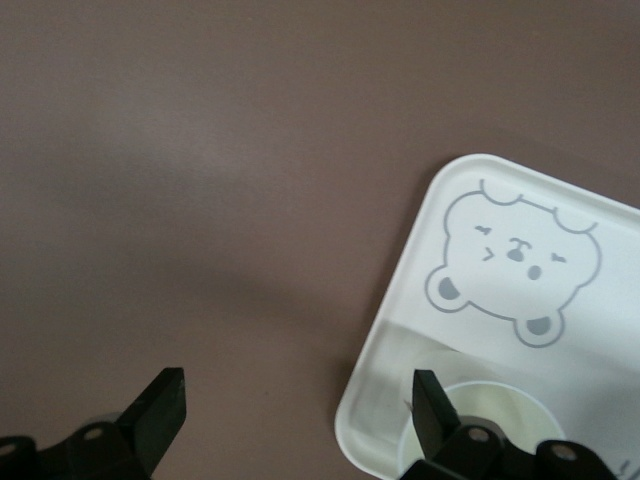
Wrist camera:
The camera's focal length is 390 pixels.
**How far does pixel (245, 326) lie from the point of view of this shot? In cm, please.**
About 27.1 centimetres from the camera.

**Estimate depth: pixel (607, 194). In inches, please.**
Close to 9.8 inches.

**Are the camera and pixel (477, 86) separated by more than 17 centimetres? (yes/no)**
Yes.

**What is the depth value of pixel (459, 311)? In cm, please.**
25.6 centimetres.

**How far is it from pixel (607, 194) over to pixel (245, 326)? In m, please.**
Somewhere around 0.256 metres.

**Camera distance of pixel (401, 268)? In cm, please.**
The depth is 24.8 centimetres.

